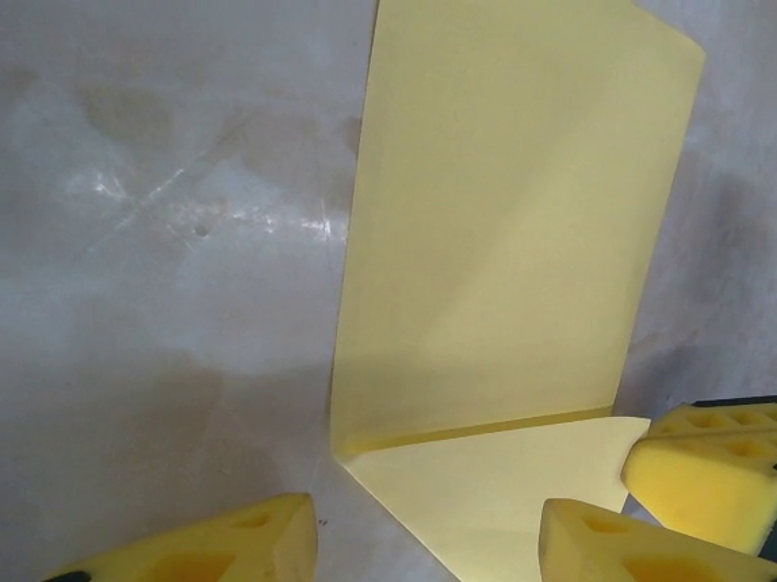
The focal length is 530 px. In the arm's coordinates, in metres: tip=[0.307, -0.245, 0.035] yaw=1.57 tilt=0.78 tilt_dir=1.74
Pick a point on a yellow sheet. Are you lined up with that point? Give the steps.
Yellow sheet: at (524, 122)
Where the gripper would land, going straight down: (359, 475)
Offset right in the image ~ 0.044 m
Offset up in the image ~ 0.067 m
Image right, in the arm's axes = (cos(yaw), sin(yaw)) = (cos(1.57), sin(1.57)) = (0.001, 1.000)
Image up, in the arm's axes = (-sin(yaw), cos(yaw)) = (-1.000, 0.001)
Move = offset right * image right + offset up * image up = 0.044 * (0.001, 1.000) + 0.067 * (-1.000, 0.001) = (-0.067, 0.044) m
New position = tip + move = (0.307, -0.245) + (-0.067, 0.044) = (0.240, -0.201) m
Distance to move = sqrt((-0.067)**2 + 0.044**2) = 0.080 m
Lined up (within 0.02 m)? 0.080 >= 0.02, so no
